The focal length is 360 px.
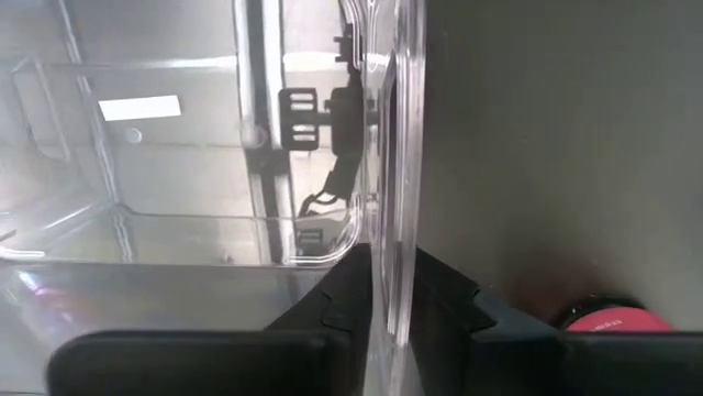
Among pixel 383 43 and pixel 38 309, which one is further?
pixel 38 309

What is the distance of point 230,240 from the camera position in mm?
199

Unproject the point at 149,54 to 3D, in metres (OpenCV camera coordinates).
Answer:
(-0.094, -0.067, 0.162)

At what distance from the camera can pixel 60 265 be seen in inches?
8.19

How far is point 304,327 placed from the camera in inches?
2.37

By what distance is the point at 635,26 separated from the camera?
0.148 meters

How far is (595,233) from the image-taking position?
0.184 m

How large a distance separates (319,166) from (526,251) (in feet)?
0.389

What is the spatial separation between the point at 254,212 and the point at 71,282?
12.5cm

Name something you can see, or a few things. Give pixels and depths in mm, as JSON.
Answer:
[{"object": "bin", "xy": [187, 182], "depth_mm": 186}]

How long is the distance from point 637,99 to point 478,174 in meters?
0.076

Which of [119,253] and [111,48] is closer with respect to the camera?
[111,48]

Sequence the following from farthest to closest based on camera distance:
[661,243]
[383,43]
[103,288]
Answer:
[103,288]
[661,243]
[383,43]

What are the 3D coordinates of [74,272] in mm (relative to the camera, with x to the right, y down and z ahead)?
(-167, 42, 209)

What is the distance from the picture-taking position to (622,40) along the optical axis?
15.0 cm

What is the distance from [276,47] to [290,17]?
1.4 centimetres

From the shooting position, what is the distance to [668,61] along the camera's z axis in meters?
0.153

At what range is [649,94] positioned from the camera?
15.8 cm
